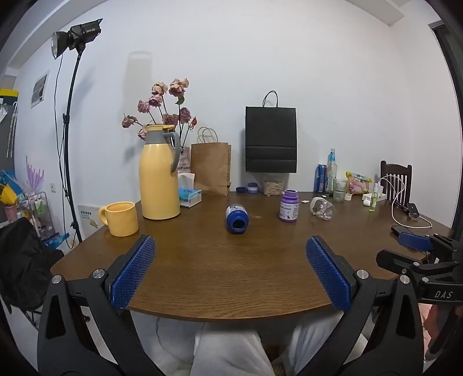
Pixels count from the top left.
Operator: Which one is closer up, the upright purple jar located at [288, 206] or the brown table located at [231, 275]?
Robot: the brown table
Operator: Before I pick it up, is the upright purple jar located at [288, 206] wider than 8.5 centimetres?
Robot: no
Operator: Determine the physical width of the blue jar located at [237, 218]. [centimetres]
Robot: about 6.4 centimetres
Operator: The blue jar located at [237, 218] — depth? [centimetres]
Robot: about 46.4 centimetres
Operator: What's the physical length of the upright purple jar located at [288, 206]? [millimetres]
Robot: about 107 millimetres
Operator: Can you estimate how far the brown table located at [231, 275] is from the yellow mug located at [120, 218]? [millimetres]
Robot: about 316 millimetres
